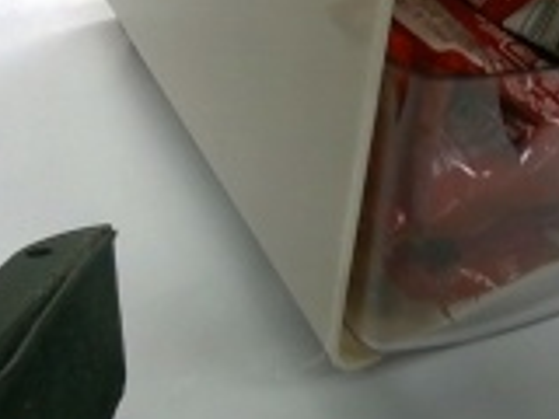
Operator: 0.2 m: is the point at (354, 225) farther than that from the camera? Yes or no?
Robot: No.
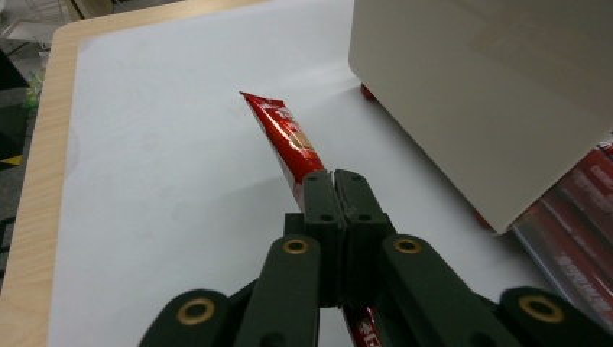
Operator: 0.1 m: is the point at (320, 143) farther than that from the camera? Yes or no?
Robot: Yes.
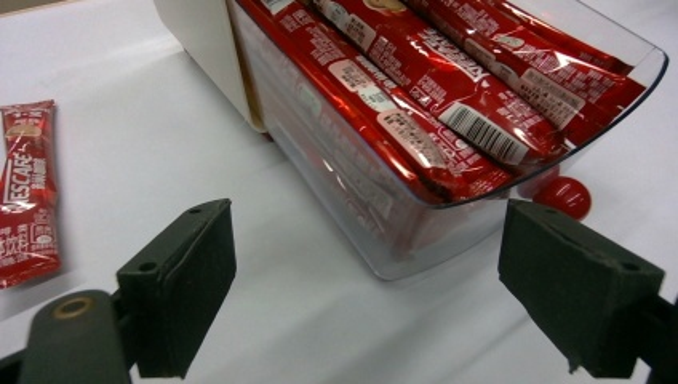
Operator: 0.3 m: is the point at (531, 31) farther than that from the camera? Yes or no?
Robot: No.
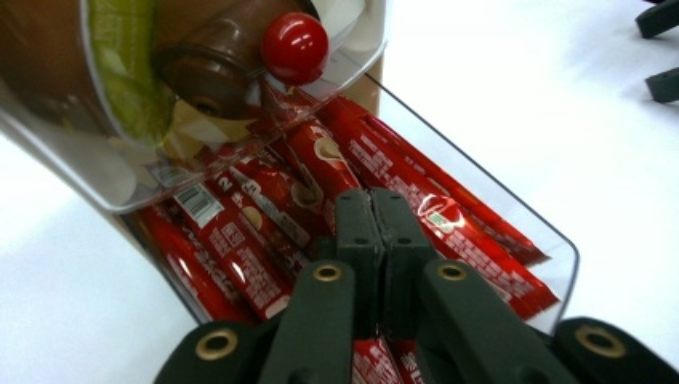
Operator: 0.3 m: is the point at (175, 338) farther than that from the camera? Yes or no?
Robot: No.
